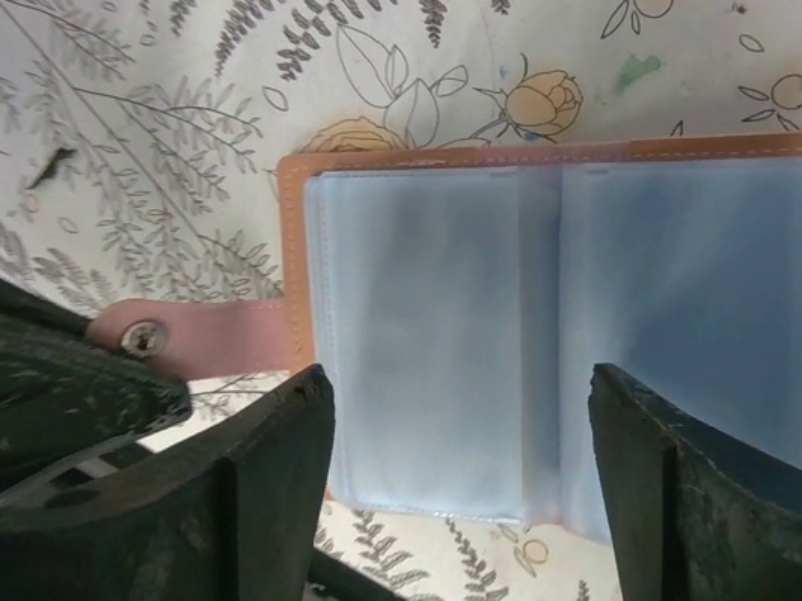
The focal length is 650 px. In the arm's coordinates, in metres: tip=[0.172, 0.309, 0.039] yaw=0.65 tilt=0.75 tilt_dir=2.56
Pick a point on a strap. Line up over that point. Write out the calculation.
Strap: pixel (220, 338)
Where the gripper would land: (484, 358)
Error right in the picture ≈ -0.070 m
Error up in the picture ≈ 0.003 m
Picture right, in the arm's axes = (cos(yaw), sin(yaw)) = (cos(0.65), sin(0.65)) = (0.796, 0.605)
Picture up, in the arm's axes = (-sin(yaw), cos(yaw)) = (-0.605, 0.796)
Move = error right * picture right + error up * picture up = -0.070 * (0.796, 0.605) + 0.003 * (-0.605, 0.796) = (-0.058, -0.040) m
Target = tip + move = (0.172, 0.309) + (-0.058, -0.040) = (0.114, 0.269) m
Distance to move = sqrt((-0.058)^2 + (-0.040)^2) = 0.070 m
Lined up already (within 0.02 m)? 0.070 >= 0.02, so no
